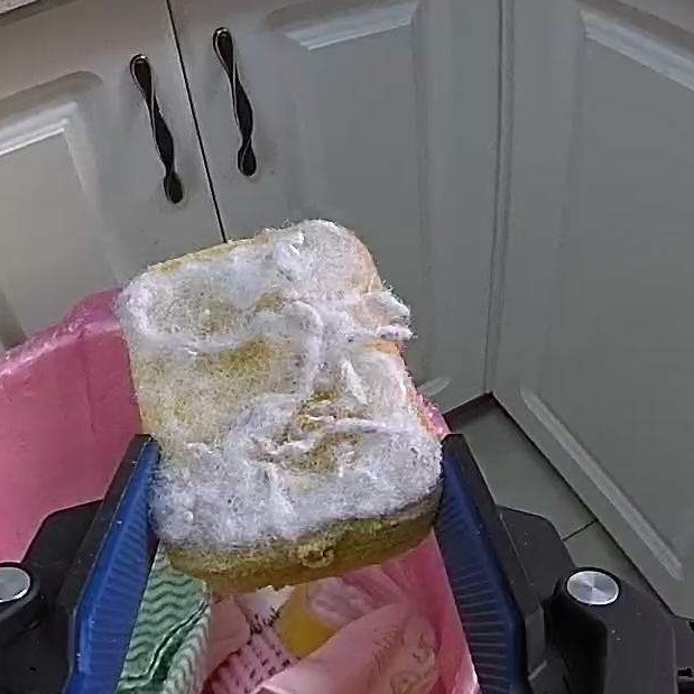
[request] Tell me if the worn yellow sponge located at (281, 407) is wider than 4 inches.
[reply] No.
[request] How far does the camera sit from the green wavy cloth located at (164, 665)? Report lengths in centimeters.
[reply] 26.3 centimeters.
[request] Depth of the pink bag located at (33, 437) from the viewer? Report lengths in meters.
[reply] 0.294 meters.
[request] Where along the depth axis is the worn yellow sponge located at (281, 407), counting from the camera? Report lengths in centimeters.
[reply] 11.4 centimeters.
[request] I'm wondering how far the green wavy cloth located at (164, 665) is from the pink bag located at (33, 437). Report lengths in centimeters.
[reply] 11.8 centimeters.
